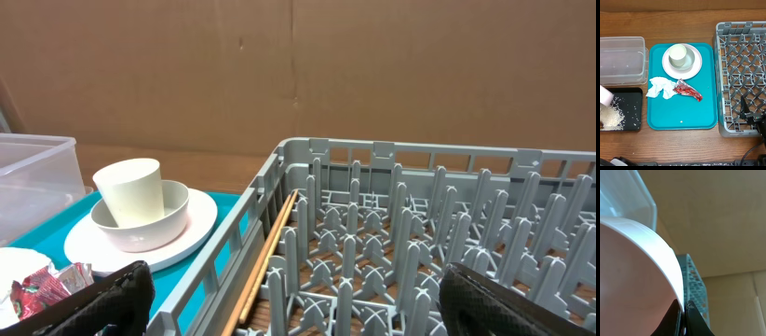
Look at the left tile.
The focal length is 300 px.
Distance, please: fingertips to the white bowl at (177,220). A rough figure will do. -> 32 cm
